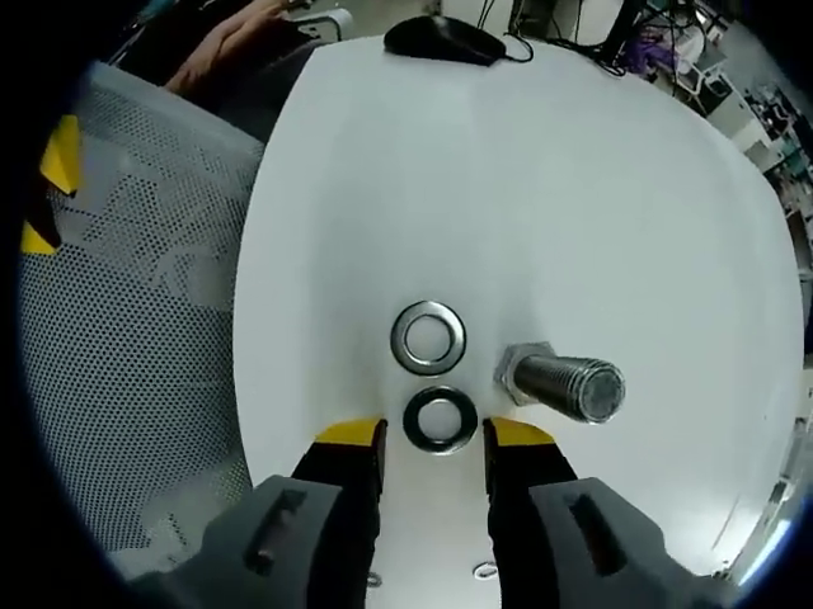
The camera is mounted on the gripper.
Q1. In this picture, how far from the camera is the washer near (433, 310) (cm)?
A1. 13.1

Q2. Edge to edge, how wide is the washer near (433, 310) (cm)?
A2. 3.6

